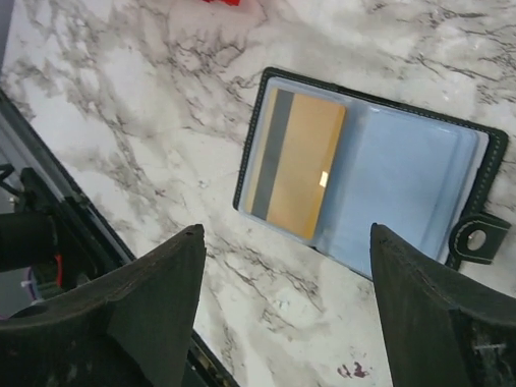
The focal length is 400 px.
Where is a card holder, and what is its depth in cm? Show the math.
Pixel: (340, 161)
Opposite edges: (353, 268), (398, 103)
Apparent size = √((398 - 353)² + (268 - 103)²) = 171 px
Physical size ≈ 10.0 cm
Distance from the camera = focal length · physical size / apparent size = 400 · 10.0 / 171 = 23.4 cm
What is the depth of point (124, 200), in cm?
38.8
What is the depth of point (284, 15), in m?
0.268
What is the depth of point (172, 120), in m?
0.340
